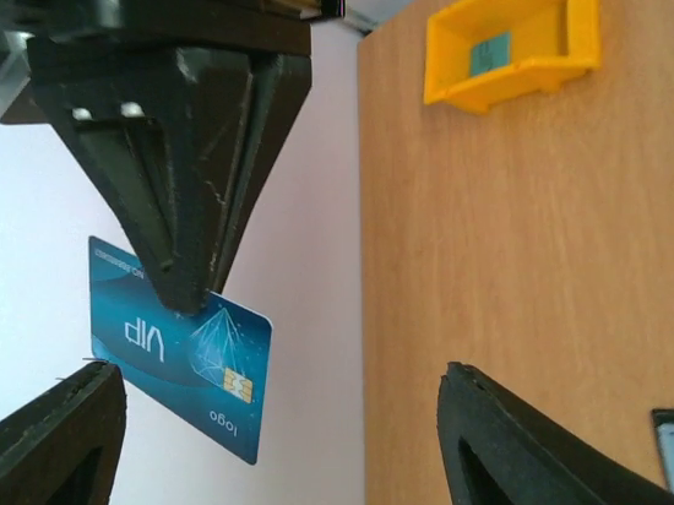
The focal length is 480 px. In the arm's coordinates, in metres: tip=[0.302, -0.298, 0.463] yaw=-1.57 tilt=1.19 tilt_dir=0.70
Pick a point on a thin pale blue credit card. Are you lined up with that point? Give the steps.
Thin pale blue credit card: at (201, 364)
Going straight down, the gripper lands: right of the picture
Error right in the picture: about -0.064 m
Error up in the picture: about 0.007 m
Picture right, in the arm's axes = (cos(yaw), sin(yaw)) = (cos(-1.57), sin(-1.57)) = (0.001, -1.000)
Picture up, in the arm's axes = (-sin(yaw), cos(yaw)) = (1.000, 0.001)
Move = error right * picture right + error up * picture up = -0.064 * (0.001, -1.000) + 0.007 * (1.000, 0.001) = (0.007, 0.064) m
New position = tip + move = (0.302, -0.298) + (0.007, 0.064) = (0.309, -0.234) m
Distance to move = sqrt(0.007^2 + 0.064^2) = 0.064 m
Lined up (within 0.02 m)? 0.064 >= 0.02, so no
